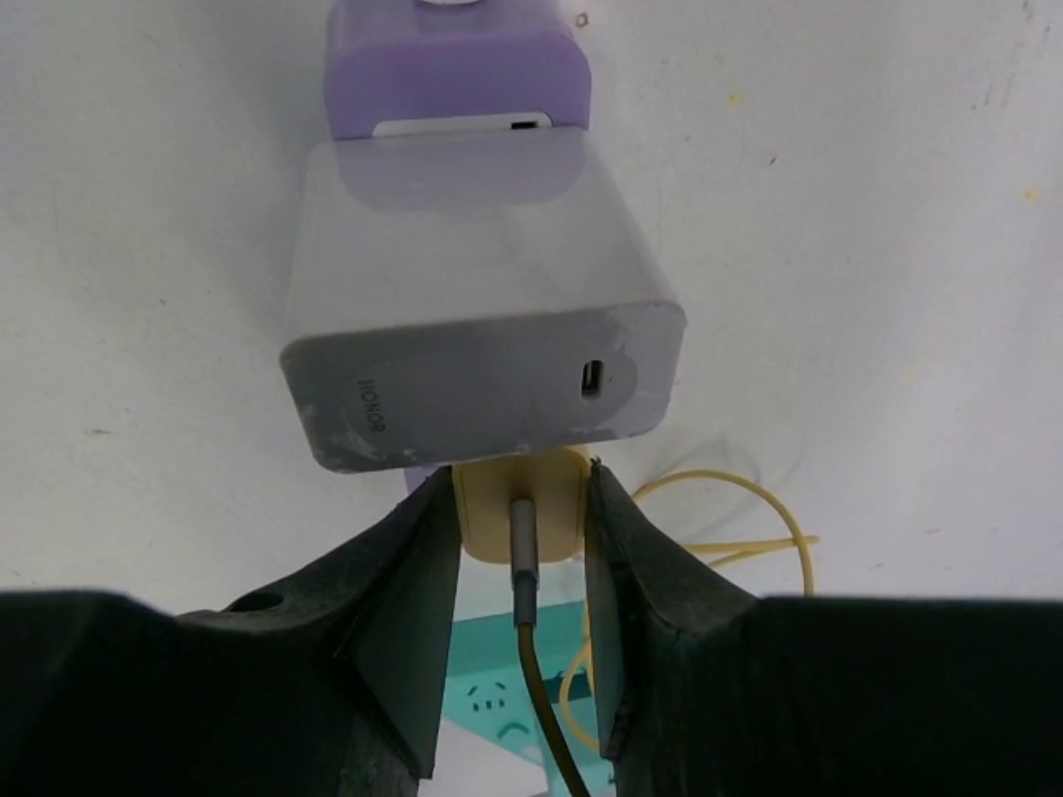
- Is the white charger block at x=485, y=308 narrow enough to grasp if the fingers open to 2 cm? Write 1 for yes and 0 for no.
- 0
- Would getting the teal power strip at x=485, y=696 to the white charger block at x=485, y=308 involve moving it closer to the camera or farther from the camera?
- Closer
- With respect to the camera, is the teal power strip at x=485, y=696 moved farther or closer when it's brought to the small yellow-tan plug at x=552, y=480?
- Closer
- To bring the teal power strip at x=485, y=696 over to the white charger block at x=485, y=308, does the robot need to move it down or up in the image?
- Up
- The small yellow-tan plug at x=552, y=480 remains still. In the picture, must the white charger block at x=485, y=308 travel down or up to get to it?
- Down
